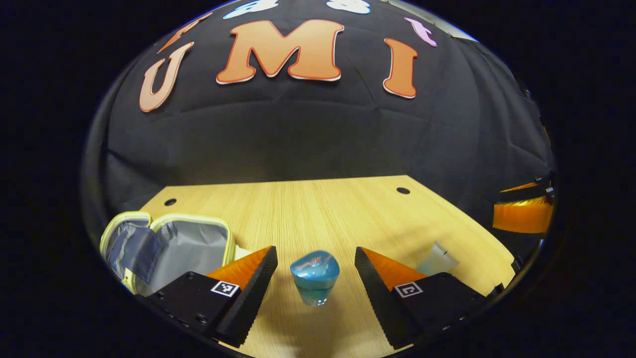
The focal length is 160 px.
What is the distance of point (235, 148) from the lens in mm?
493

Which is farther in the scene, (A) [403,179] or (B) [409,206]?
(A) [403,179]

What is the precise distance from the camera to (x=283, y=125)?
0.488 m

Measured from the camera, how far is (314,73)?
400 millimetres

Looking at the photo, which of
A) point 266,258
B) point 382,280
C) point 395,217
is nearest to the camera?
point 382,280

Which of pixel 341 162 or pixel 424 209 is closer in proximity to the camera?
pixel 424 209

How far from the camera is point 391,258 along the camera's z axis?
261 mm

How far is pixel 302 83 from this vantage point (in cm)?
42.2

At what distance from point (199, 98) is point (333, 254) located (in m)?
0.658

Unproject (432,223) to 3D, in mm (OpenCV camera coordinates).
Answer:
(331, 136, 358)

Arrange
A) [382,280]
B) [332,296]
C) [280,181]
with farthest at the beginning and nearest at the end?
[280,181]
[332,296]
[382,280]

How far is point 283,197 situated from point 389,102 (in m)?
0.555

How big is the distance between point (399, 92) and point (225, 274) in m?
0.727

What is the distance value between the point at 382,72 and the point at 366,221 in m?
0.593

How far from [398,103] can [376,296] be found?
67.6 cm

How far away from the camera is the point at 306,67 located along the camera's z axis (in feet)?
1.259

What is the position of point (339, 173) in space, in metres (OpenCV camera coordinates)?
(0.087, -0.036, 0.614)

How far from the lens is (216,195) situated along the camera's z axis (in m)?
0.468

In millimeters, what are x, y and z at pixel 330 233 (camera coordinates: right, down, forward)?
(29, 131, 339)

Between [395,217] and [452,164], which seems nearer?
[395,217]

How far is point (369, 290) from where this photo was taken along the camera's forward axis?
8.9 centimetres

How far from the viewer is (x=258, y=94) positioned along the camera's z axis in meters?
0.415

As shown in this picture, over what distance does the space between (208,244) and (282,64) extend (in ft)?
1.954
